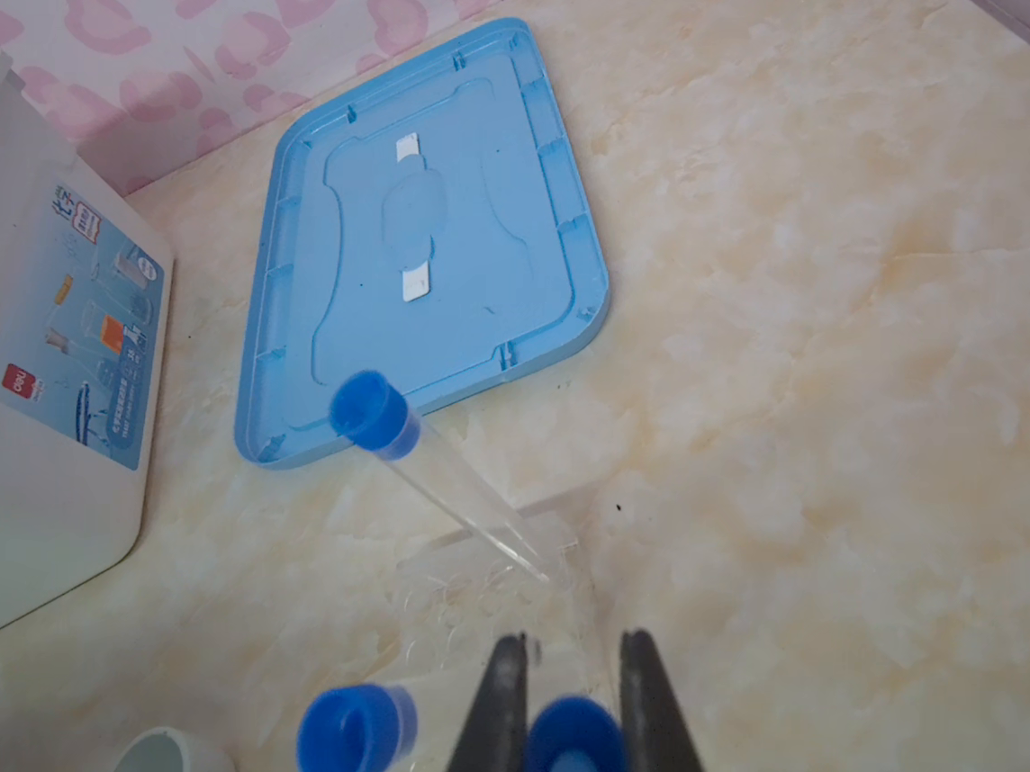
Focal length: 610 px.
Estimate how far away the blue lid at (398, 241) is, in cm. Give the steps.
Actual size ~ 25.0 cm
Endpoints: (250, 301), (577, 170)
Size in pixels = sqrt((577 - 250)**2 + (301 - 170)**2) = 352 px
Depth = focal length * actual size / size in pixels = 610 * 25.0 / 352 = 43.3 cm
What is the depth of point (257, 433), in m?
0.38
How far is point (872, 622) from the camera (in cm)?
22.7
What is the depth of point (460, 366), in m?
0.35
